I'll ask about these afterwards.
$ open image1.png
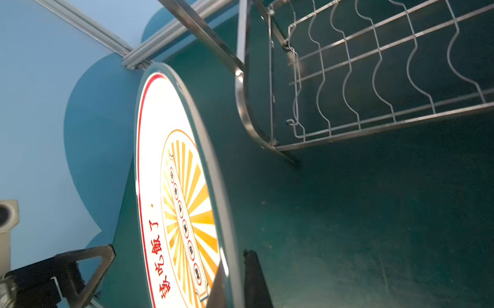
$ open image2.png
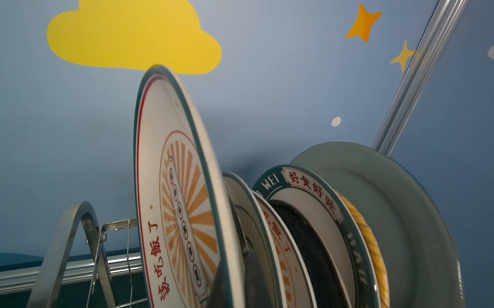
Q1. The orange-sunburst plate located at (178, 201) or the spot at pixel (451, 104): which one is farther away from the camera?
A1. Looks like the spot at pixel (451, 104).

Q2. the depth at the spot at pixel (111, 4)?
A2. Its depth is about 28.3 centimetres.

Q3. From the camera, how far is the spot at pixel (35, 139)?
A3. I'd estimate 33.3 centimetres.

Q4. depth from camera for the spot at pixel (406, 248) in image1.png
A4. I'd say 25.3 centimetres.

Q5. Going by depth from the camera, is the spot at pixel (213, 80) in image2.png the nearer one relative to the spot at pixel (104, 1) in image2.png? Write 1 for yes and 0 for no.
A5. 0

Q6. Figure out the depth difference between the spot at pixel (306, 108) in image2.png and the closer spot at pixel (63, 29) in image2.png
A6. Around 21.0 centimetres, I think.

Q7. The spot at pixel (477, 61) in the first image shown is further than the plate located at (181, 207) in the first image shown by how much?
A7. by 10.0 centimetres

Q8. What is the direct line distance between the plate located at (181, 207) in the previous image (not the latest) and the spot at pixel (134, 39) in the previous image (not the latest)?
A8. Close to 72.0 centimetres.

